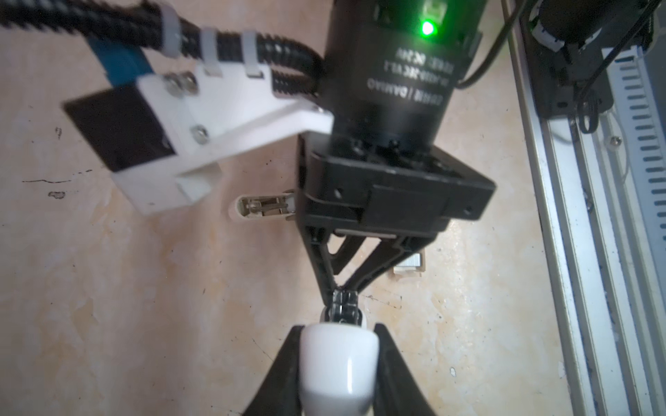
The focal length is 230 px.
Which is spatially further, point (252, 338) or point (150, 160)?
point (252, 338)

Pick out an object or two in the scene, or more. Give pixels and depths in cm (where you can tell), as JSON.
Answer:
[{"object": "white stapler", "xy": [338, 367], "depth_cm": 6.5}, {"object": "white tray", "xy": [407, 272]}]

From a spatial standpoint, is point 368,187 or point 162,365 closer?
point 368,187

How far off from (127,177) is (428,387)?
286 mm

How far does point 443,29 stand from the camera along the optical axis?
0.073m

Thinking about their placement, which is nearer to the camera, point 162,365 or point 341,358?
point 341,358

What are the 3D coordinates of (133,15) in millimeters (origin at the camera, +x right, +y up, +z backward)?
(-66, 57, -75)

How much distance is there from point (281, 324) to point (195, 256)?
0.120m

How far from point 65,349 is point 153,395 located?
114 millimetres

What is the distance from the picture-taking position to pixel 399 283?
9.74 inches

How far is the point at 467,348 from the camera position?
23.6 centimetres

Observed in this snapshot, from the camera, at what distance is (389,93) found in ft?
0.264

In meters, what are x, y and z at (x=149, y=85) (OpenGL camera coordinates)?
(-0.063, 0.037, -0.078)

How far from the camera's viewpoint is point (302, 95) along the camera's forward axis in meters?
0.102

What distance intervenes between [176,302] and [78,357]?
0.121 meters

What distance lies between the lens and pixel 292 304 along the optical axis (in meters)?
0.251

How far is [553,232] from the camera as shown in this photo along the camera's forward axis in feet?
0.801

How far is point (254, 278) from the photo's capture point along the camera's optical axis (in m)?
0.257
